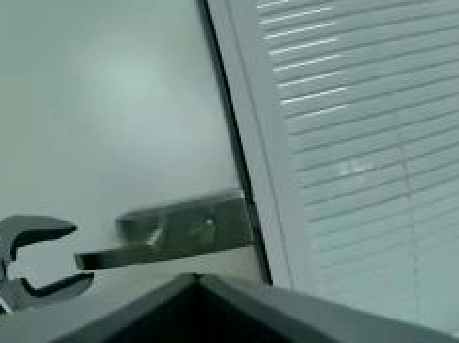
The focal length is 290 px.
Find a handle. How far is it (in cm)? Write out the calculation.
Position in the image: (204, 224)
Edge pixels: (157, 206), (167, 260)
Apparent size = sqrt((167 - 157)^2 + (260 - 206)^2) = 55 px
Physical size: about 6.8 cm
Distance = focal length * physical size / apparent size = 290 * 6.8 / 55 = 35.9 cm
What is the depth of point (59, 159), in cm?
38.4
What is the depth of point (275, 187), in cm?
33.0
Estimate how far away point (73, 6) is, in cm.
37.8
